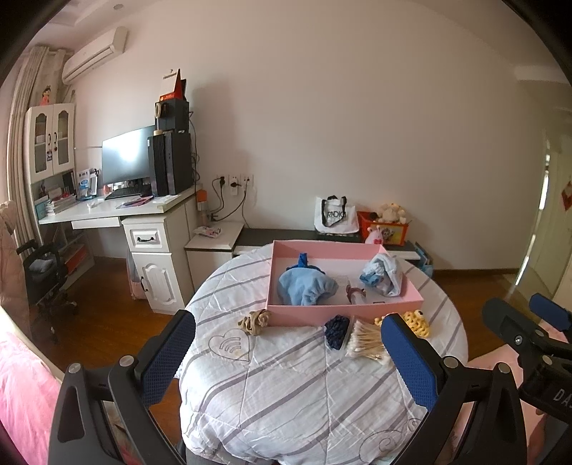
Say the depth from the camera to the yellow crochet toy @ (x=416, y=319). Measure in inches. 18.1
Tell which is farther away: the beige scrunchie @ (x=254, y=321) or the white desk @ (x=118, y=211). white desk
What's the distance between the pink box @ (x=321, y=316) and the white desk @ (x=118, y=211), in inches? 67.5
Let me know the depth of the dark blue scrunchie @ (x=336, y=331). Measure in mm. 442
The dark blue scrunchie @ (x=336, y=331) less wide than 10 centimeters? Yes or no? yes
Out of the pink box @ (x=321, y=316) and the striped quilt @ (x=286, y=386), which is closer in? striped quilt
